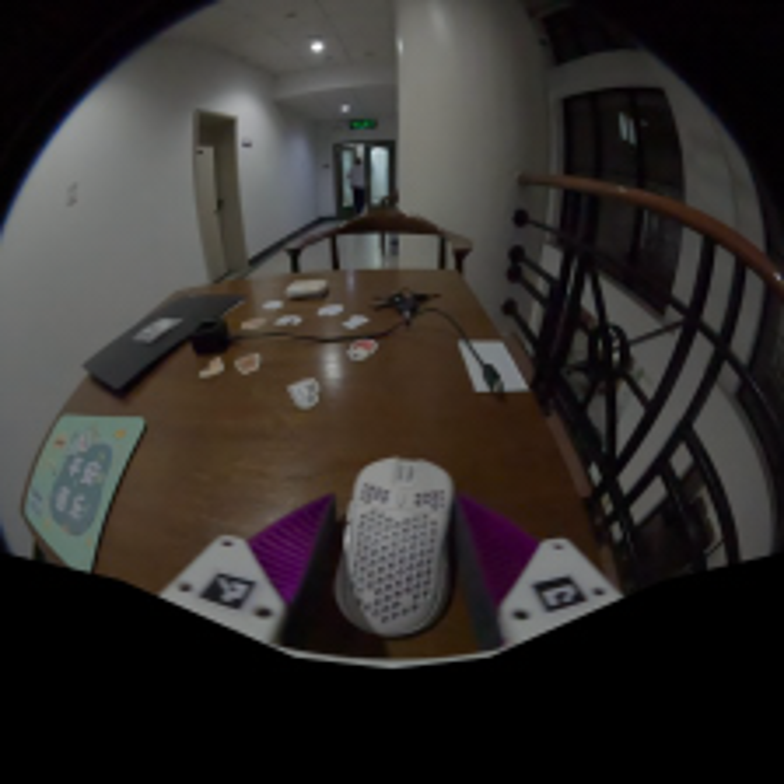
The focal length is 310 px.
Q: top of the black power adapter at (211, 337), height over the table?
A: 3.2 cm
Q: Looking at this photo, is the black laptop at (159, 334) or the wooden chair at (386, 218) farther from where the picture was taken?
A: The wooden chair
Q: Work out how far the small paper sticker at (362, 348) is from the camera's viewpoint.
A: 36.6 cm
